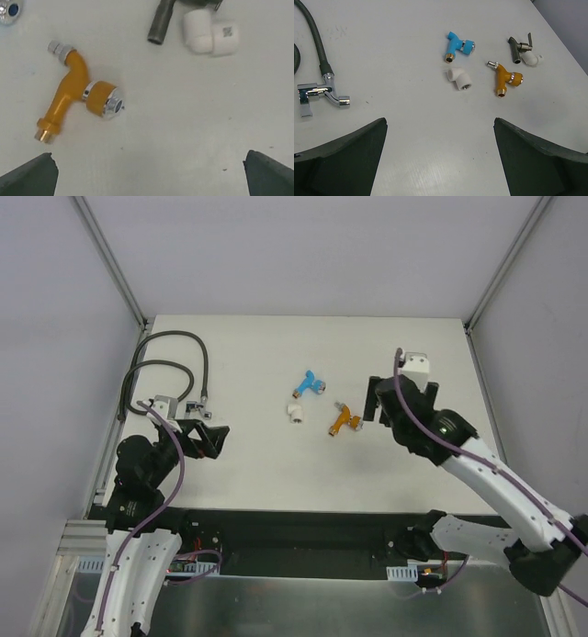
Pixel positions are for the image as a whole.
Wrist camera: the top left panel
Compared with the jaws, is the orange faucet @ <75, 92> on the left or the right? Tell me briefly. Going by the photo, left.
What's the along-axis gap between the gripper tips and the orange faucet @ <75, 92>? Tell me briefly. Estimated 6.6 in.
